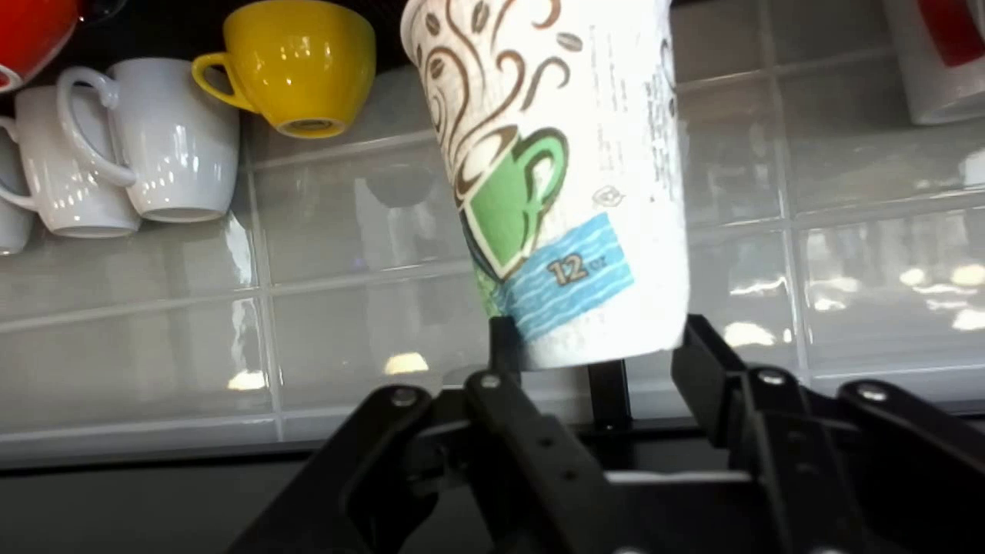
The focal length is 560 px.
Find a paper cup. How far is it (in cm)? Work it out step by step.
Pixel: (549, 70)
Edges: (453, 185), (680, 169)
Apparent size = √((680 - 453)² + (185 - 169)²) = 228 px
Real size ≈ 6.2 cm
Depth = focal length · real size / apparent size = 560 · 6.2 / 228 = 15.2 cm
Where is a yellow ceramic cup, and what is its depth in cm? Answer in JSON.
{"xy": [298, 60], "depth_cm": 33.3}
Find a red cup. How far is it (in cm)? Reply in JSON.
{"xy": [21, 33], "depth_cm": 22.3}
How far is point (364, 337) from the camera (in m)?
0.447
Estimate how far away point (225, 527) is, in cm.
38.0
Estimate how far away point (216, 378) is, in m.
0.478
